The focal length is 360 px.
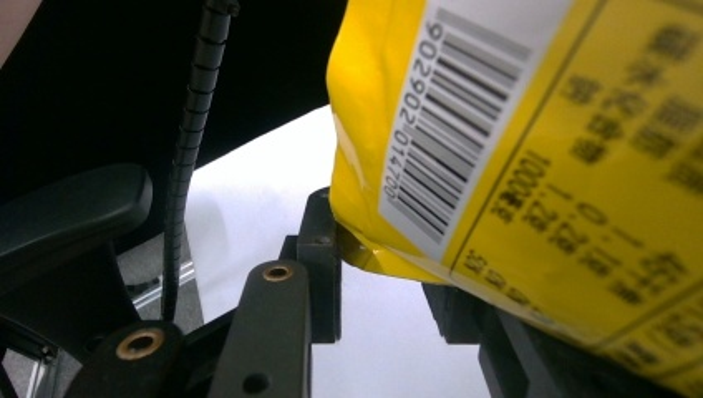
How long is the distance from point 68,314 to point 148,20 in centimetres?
55.6

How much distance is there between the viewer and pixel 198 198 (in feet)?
1.210

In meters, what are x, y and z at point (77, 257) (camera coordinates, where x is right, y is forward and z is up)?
(-0.218, 0.285, -0.047)

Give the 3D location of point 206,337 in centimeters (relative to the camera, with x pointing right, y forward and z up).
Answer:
(-2.8, 6.8, -2.6)

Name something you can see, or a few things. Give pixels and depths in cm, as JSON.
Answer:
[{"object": "bag", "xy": [516, 125], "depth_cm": 4.7}]

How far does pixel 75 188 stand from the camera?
28.0 cm

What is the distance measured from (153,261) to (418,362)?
1305mm

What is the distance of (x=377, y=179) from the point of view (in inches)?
2.72

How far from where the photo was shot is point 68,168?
73.4cm

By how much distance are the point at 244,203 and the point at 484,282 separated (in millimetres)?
310

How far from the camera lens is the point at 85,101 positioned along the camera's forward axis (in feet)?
2.222

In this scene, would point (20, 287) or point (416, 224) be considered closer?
point (416, 224)

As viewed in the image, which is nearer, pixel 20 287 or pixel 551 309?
pixel 551 309

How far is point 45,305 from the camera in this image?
0.942 ft

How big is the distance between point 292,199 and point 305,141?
0.278 feet

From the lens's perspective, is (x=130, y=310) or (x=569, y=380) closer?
(x=569, y=380)

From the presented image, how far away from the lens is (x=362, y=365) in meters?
0.210

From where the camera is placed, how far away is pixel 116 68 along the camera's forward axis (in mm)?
668
